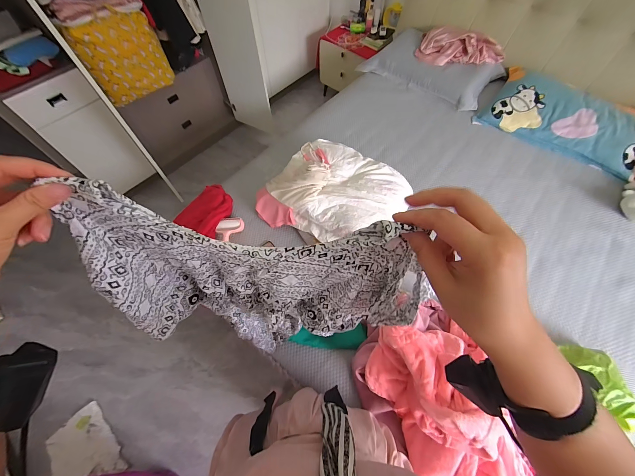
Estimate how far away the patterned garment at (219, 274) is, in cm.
32.4
